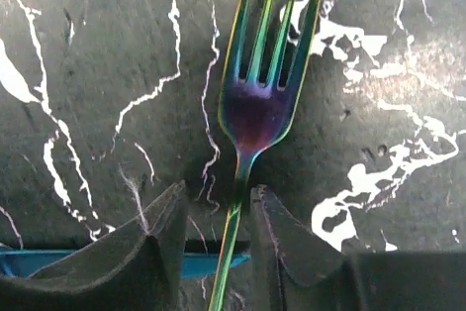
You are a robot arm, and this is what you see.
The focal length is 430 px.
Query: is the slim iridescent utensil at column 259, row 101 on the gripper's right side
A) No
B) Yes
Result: B
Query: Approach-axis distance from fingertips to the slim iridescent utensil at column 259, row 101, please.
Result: 12 mm
